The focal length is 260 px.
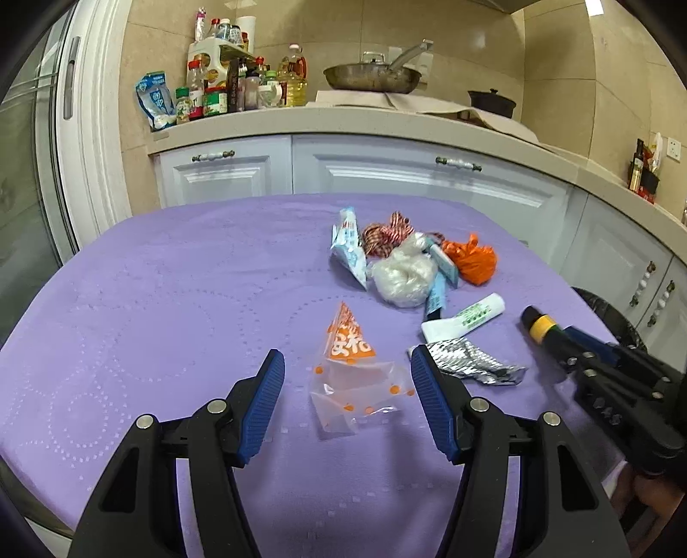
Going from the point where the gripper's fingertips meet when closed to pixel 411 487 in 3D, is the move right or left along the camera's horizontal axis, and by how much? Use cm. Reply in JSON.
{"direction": "right", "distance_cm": 3.3}

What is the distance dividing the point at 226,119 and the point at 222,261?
0.449m

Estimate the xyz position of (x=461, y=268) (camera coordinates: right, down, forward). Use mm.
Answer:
(119, -21, 257)

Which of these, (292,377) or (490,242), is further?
(490,242)

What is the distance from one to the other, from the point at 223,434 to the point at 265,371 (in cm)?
3.5

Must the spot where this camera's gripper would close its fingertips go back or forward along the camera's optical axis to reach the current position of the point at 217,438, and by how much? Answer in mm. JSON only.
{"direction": "back", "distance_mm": 70}

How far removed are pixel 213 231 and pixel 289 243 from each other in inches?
4.98

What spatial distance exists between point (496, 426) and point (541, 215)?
79.4cm

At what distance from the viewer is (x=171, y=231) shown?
1.098 ft

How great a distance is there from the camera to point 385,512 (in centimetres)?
9.1

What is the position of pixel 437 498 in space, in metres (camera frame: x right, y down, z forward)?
(0.045, 0.106, 0.095)

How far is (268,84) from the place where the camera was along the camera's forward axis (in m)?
0.599

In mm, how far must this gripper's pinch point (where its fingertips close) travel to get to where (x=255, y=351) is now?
76

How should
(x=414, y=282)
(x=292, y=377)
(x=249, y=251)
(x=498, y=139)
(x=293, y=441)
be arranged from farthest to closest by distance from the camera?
(x=498, y=139), (x=249, y=251), (x=414, y=282), (x=292, y=377), (x=293, y=441)

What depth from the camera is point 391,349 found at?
0.593 ft

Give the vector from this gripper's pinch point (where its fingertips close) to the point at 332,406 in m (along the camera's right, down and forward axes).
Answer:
(-0.008, 0.031, 0.006)

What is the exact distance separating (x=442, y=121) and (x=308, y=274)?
1.608 feet

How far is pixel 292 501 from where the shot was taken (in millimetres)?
94

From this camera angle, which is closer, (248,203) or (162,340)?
(162,340)

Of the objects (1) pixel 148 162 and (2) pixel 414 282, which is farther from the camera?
(1) pixel 148 162

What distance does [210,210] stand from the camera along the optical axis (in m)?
0.401

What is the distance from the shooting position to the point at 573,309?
222 mm

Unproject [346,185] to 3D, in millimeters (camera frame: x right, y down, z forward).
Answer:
(-3, -247, 598)

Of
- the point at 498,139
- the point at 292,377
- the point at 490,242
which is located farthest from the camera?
the point at 498,139

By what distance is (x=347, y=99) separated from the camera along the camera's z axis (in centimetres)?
58.8

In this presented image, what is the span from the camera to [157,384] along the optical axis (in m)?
0.137

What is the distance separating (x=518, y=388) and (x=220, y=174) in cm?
70.8
